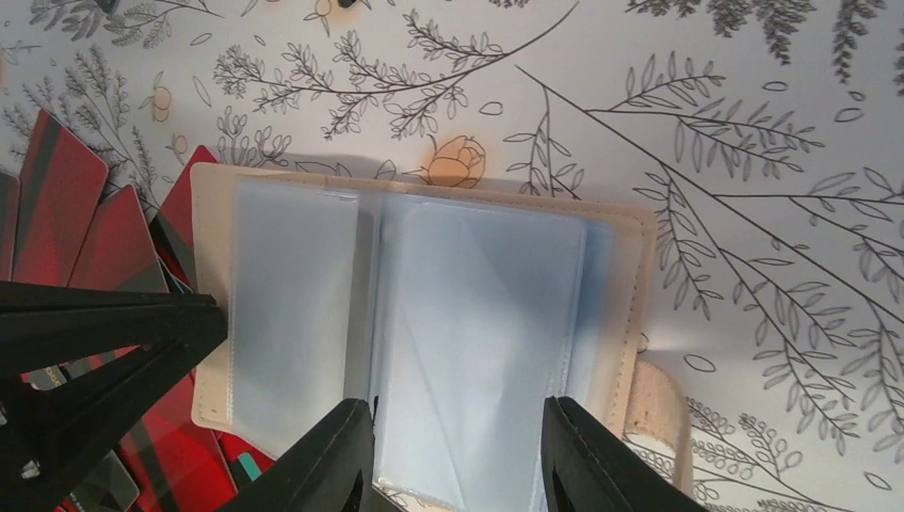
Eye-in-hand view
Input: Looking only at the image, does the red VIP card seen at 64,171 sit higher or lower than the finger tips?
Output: higher
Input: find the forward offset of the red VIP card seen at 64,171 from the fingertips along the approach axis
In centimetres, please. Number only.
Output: 12.5
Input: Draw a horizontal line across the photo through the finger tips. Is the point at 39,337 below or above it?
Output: above
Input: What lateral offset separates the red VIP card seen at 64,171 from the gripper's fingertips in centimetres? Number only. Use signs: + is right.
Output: -18.1
